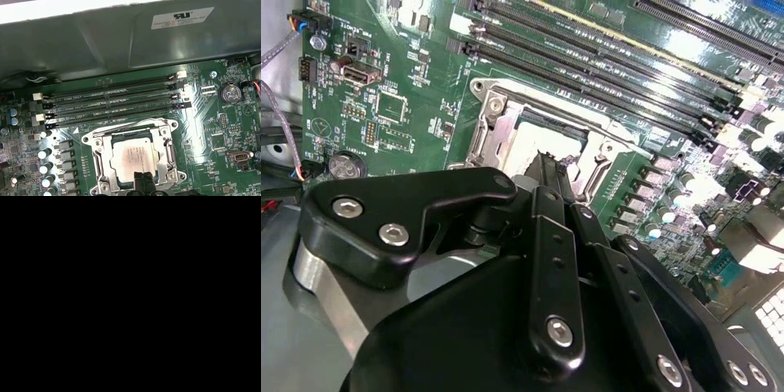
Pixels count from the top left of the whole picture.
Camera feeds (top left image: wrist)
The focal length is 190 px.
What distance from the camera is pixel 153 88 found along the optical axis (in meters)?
0.204

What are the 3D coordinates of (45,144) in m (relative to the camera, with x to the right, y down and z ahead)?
(-0.089, 0.048, 0.199)

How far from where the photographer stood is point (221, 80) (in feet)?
0.689

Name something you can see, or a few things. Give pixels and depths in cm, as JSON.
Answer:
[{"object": "cpu cover", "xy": [98, 153], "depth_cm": 19.6}]

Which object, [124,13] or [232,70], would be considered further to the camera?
[232,70]

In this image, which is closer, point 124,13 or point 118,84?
point 124,13

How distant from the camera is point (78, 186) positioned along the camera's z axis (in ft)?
0.646

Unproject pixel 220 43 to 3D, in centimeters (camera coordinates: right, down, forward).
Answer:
(7.5, -4.6, 16.0)

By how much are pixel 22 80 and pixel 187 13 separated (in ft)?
0.521

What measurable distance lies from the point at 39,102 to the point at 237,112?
207 mm

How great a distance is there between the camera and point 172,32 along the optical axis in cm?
12.0

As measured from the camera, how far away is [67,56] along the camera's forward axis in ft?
0.466

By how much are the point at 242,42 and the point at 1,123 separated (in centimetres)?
24.8

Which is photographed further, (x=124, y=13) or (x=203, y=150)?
(x=203, y=150)

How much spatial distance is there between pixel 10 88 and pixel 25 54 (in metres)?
0.094

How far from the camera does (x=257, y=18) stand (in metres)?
0.118

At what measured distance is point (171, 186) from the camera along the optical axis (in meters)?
0.198

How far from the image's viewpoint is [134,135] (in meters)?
0.197
